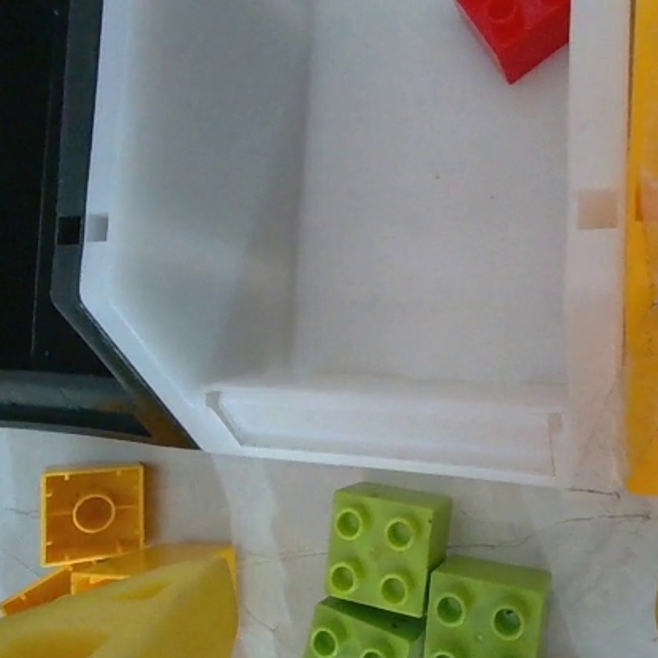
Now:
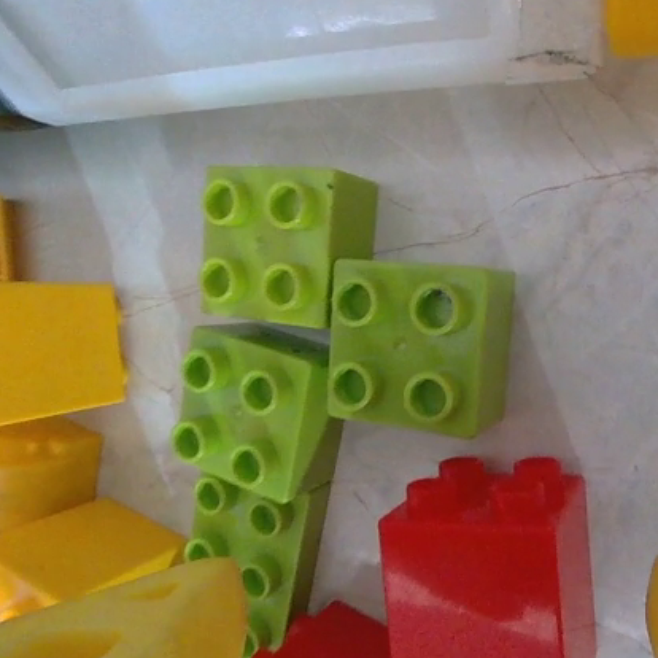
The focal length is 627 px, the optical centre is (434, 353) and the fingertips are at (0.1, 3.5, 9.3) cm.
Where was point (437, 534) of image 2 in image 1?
out of view
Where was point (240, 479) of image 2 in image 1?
out of view
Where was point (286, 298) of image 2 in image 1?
[397, 598]
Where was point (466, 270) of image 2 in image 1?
[527, 593]
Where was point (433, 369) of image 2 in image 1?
out of view
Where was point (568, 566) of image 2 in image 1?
out of view
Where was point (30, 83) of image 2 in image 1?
[219, 440]
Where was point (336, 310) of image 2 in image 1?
[433, 611]
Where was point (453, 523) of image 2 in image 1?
out of view
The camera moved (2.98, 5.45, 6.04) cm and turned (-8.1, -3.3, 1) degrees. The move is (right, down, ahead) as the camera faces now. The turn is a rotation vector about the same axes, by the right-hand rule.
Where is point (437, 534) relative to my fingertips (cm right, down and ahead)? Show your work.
Same point in image 1: out of view, so can't triangulate
Estimated depth ≈ 10.7 cm
Right of the camera = (x - centre x) * depth / focal length = (437 - 434) * 10.7 / 627 = 0.1 cm
Down from the camera = (y - centre y) * depth / focal length = (534 - 353) * 10.7 / 627 = 3.1 cm
From the fingertips = (right, down, depth) - fingertips = (0.1, 3.1, 10.7) - (0.1, 3.5, 9.3) = (0.0, -0.4, 1.4) cm
Between the fingers? maybe
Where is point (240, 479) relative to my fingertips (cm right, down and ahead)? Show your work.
Same point in image 1: out of view, so can't triangulate
Estimated depth ≈ 12.9 cm
Right of the camera = (x - centre x) * depth / focal length = (240 - 434) * 12.9 / 627 = -4.0 cm
Down from the camera = (y - centre y) * depth / focal length = (479 - 353) * 12.9 / 627 = 2.6 cm
From the fingertips = (right, down, depth) - fingertips = (-4.0, 2.6, 12.9) - (0.1, 3.5, 9.3) = (-4.1, -0.9, 3.6) cm
Between the fingers? no
